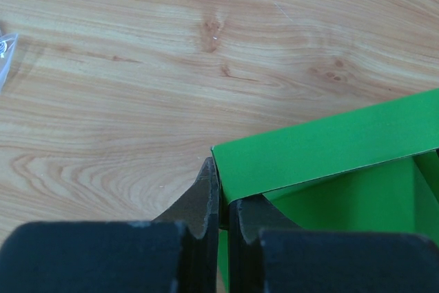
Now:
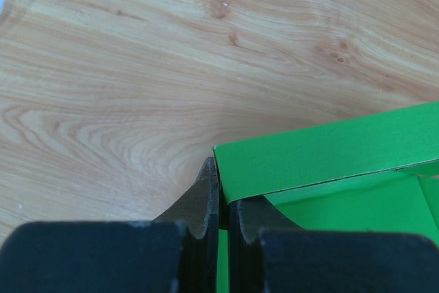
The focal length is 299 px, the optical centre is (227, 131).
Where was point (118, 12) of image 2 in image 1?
[115, 58]
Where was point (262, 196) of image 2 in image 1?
on the gripper
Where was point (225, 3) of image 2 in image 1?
[214, 36]
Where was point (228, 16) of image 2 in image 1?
[219, 49]
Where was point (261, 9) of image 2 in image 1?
[251, 39]
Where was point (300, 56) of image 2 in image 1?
[295, 80]
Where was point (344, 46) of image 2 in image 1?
[340, 64]
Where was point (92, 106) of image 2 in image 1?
[92, 149]
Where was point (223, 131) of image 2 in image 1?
hidden
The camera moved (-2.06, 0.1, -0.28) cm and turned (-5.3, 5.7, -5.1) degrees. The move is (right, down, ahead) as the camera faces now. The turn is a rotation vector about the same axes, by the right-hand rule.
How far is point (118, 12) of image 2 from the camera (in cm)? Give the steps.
Match in image 1: (115, 58)
Lens distortion: small
Without the rotation = (115, 58) rotated by (5.3, -5.7, 5.1) degrees = (85, 12)
Disparity in x = 85 - 118 = -33 px
Pixels from centre = 85 - 227 = -142 px
Depth = (focal length * move right - pixels from centre * move ahead) / disparity = (299 * (-2.06) - (-142) * (-0.28)) / (-33) = (-615.94 - 39.76) / (-33) = -655.7 / (-33) = 19.9 cm
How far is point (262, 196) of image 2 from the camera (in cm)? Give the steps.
Match in image 1: it moves with the camera, so can't triangulate
Estimated depth: about 9.8 cm
